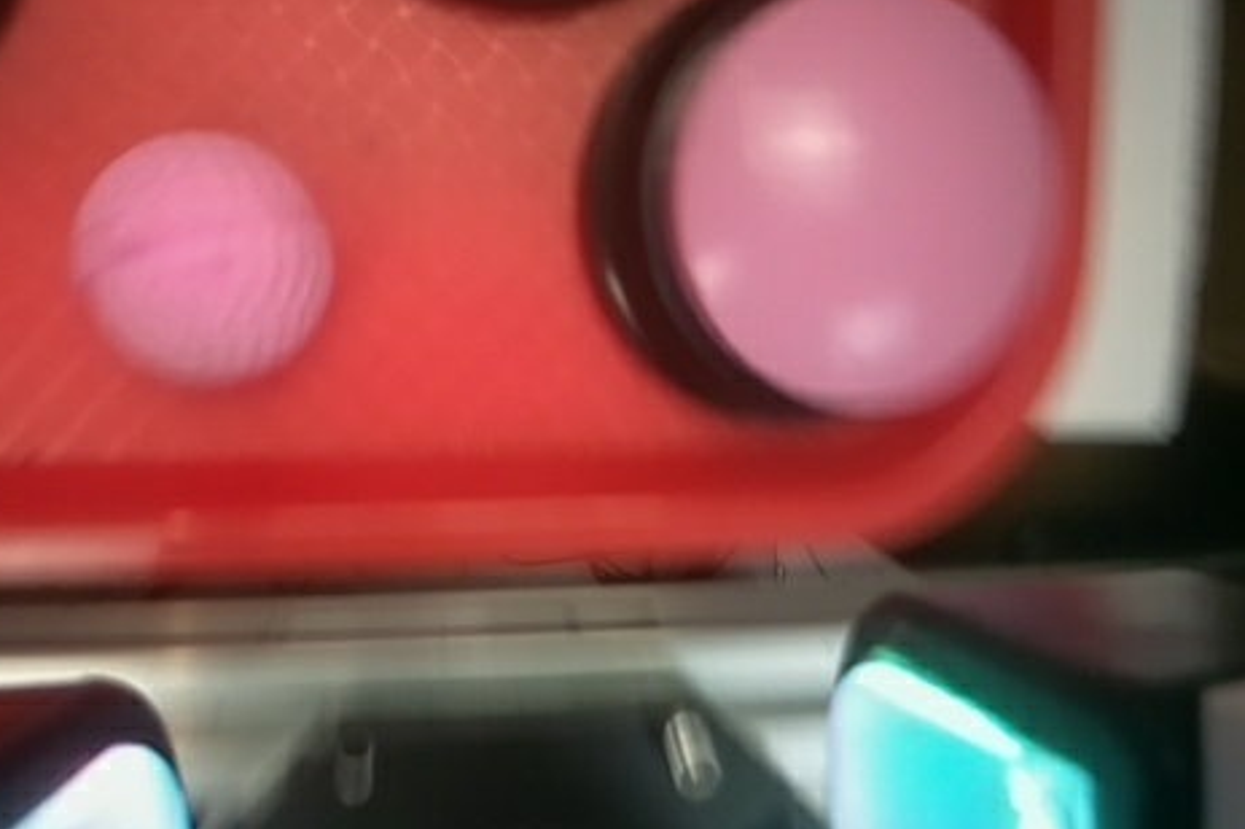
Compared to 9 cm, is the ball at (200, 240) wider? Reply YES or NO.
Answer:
NO.
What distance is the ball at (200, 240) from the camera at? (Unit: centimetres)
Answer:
13.0 cm.
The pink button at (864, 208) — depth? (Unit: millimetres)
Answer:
147 mm.
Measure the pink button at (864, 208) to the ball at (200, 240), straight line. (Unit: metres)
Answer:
0.107 m.
